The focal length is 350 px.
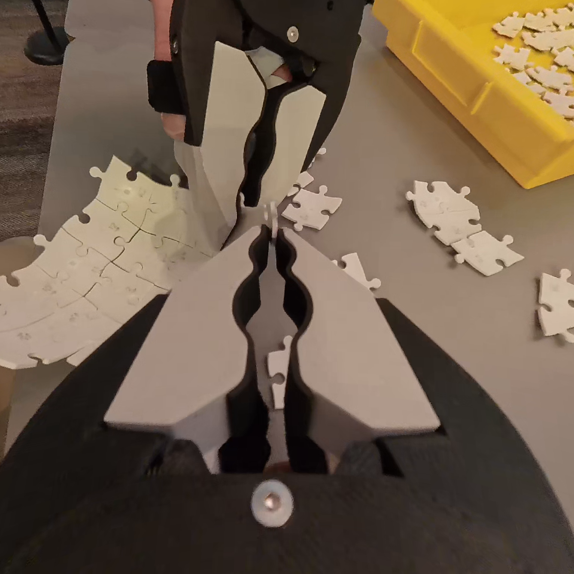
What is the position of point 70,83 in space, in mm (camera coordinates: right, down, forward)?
(-173, -164, 258)

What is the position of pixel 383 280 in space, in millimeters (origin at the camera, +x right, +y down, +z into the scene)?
(55, -5, 203)

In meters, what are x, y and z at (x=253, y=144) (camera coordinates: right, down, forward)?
(-0.019, -0.082, 0.189)

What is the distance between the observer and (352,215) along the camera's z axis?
0.222 meters

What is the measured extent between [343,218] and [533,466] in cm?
17.5

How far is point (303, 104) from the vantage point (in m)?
0.163

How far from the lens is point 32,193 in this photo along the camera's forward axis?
104.4cm

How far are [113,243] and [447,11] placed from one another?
0.351 metres

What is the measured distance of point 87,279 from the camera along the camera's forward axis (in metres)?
0.173

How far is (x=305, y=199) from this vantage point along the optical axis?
22.3 centimetres

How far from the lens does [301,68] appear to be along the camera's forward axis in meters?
0.154

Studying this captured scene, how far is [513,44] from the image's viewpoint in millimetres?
320

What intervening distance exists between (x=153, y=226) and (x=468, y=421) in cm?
17.7

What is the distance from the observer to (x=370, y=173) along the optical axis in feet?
0.785

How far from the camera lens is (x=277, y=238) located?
0.423ft
